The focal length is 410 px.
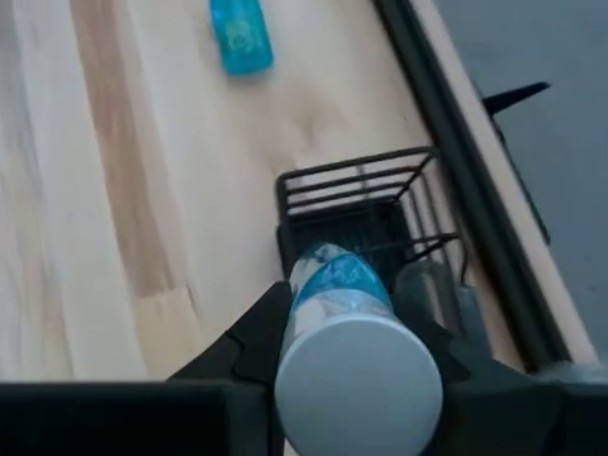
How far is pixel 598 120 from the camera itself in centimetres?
122.8

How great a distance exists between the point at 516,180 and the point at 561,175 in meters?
1.088

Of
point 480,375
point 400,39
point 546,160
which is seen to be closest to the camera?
point 480,375

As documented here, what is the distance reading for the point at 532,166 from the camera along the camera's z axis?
3.903ft

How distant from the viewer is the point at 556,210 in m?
1.159

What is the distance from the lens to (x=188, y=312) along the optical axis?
26.2cm

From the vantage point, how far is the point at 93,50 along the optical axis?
1.002ft

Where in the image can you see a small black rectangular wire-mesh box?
(357, 217)

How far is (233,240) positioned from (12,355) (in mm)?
159

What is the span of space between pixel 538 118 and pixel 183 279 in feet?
4.197

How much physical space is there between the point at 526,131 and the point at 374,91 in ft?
3.626

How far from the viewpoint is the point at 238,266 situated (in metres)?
0.269

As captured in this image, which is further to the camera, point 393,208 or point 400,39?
point 400,39

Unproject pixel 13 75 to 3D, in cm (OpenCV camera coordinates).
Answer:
(-22.0, -11.5, 29.9)

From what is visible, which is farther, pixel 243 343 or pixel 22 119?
pixel 22 119

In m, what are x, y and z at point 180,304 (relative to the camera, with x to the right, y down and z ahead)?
(-0.080, 0.050, 0.263)

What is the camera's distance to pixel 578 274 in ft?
3.670

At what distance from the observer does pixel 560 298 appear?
0.851 feet
